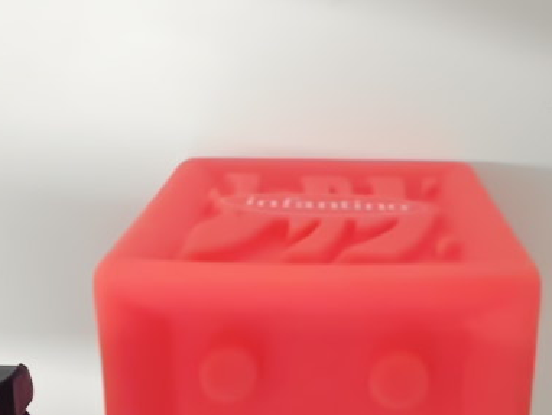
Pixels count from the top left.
Question: The point at [23, 80] is it farther from camera than the point at [288, 216]? (yes/no)
Answer: Yes.

Question: Depth to the point at [211, 122], please. Report lengths in inches. Use a full sentence.
Answer: Measured from the camera, the point at [211, 122] is 5.3 in away.

Question: Depth estimate for the point at [484, 324], please. Report lengths in inches. Use a full sentence.
Answer: The distance between the lens and the point at [484, 324] is 3.5 in.

